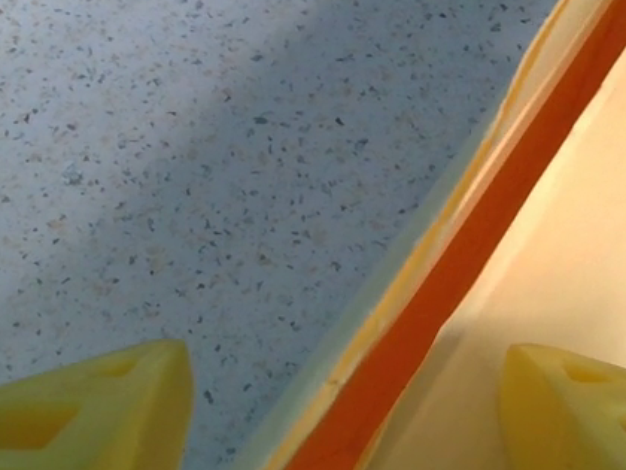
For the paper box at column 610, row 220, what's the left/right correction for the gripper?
The TCP must translate sideways to align with the paper box at column 610, row 220, by 4 cm to the right.
